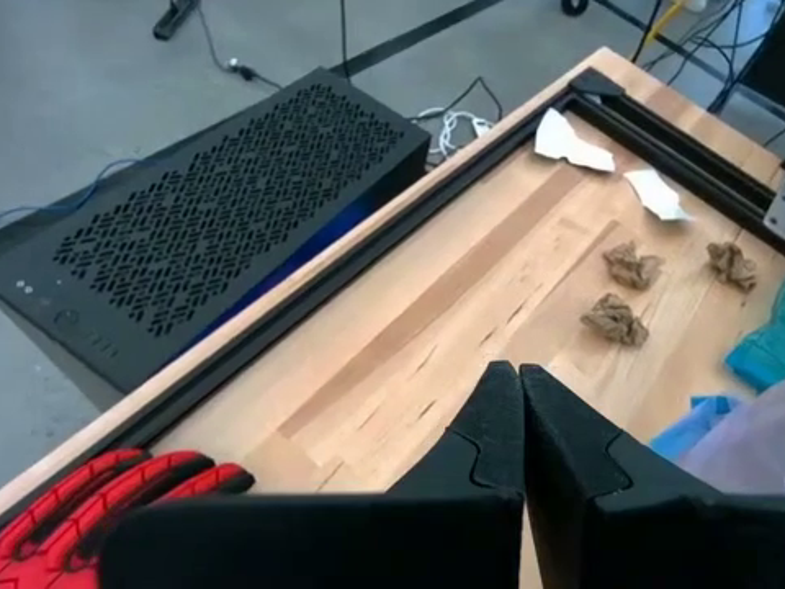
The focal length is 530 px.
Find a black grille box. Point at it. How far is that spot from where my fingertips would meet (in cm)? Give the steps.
Where the fingertips would meet: pixel (523, 392), depth ~ 11.0 cm
Black grille box: pixel (208, 213), depth ~ 72.0 cm
Ahead = object depth - fingertip depth = 72.0 - 11.0 = 61.0 cm
Right of the fingertips ~ -37.2 cm
Down from the fingertips ~ -13.7 cm
Total distance = sqrt(ahead**2 + right**2 + down**2) = sqrt(61.0**2 + (-37.2)**2 + (-13.7)**2) = 72.7 cm
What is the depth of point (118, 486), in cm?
31.2
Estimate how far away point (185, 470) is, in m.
0.34
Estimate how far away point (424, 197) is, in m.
0.55
